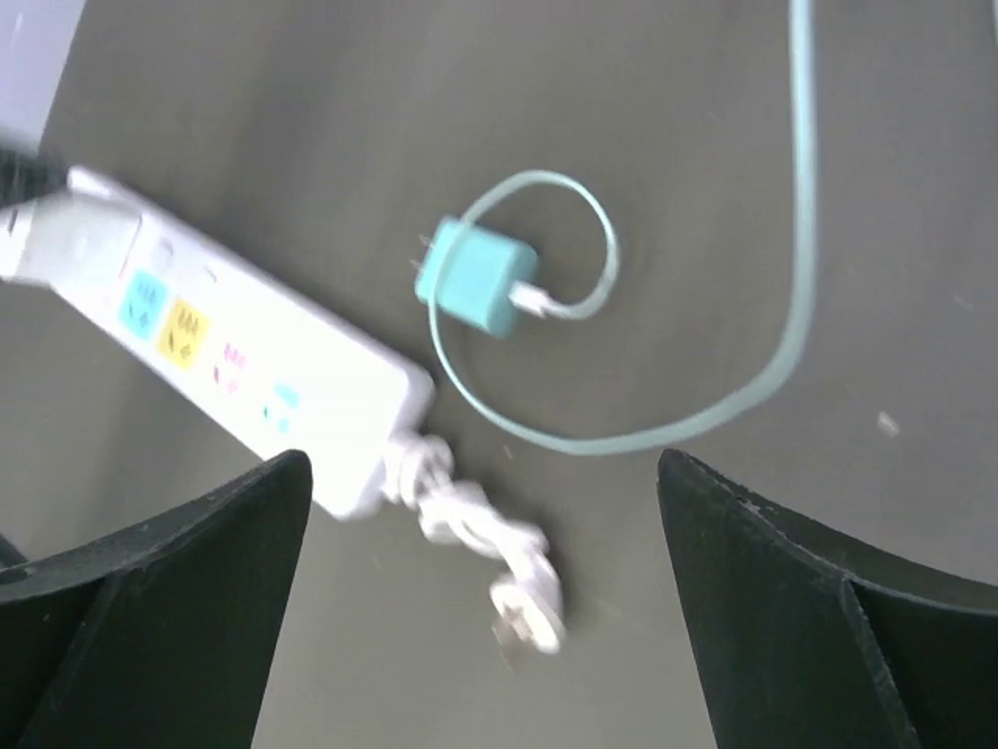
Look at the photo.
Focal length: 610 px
Counting sideways only, which of the pale teal cube-shaped plug adapter or the power strip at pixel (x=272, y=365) sits farther from the left side of the frame?
the pale teal cube-shaped plug adapter
After rotating the image a quarter turn to the left, would the pale teal cube-shaped plug adapter sit below or above the power strip?
above
